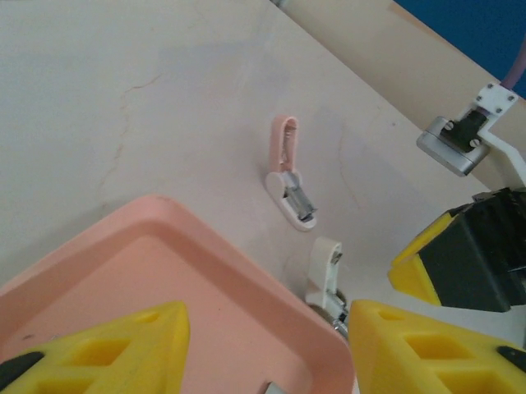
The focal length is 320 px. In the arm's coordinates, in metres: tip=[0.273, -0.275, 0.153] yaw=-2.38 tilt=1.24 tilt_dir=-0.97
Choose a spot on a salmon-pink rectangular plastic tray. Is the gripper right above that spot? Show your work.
Salmon-pink rectangular plastic tray: at (150, 254)
Where the gripper would land: below the picture
Gap right in the picture ~ -0.035 m
Gap up in the picture ~ 0.094 m
Picture right, in the arm's axes = (cos(yaw), sin(yaw)) = (cos(-2.38), sin(-2.38)) = (-0.724, -0.690)
Picture up, in the arm's axes = (-sin(yaw), cos(yaw)) = (0.690, -0.724)
Move = gap right * picture right + gap up * picture up = -0.035 * (-0.724, -0.690) + 0.094 * (0.690, -0.724) = (0.090, -0.044) m
Goal = tip + move = (0.273, -0.275) + (0.090, -0.044) = (0.363, -0.319) m
Length of the move = sqrt(0.090**2 + (-0.044)**2) = 0.100 m
Lined up (within 0.02 m)? 0.100 >= 0.02, so no
